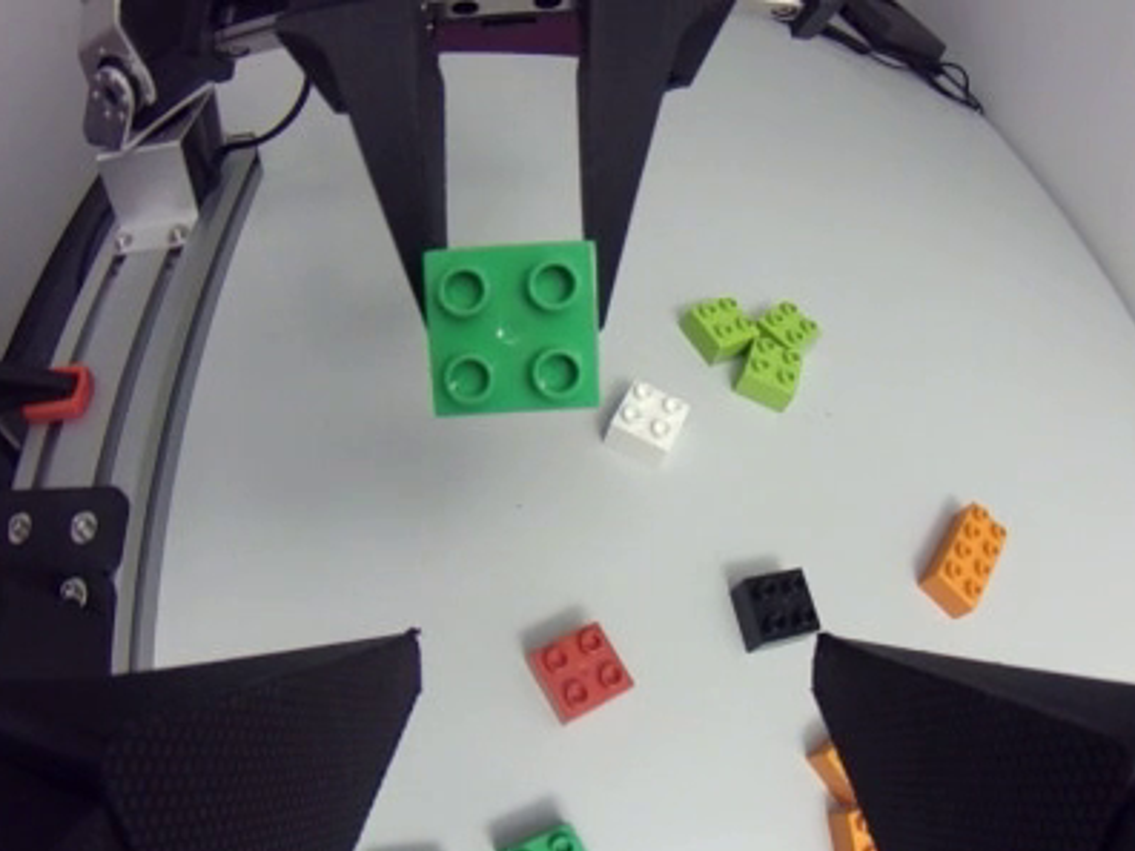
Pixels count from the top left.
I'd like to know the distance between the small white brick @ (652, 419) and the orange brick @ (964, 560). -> 187 mm
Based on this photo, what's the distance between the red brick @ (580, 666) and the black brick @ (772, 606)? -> 91 mm
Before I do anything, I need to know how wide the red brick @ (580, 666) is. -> 34 mm
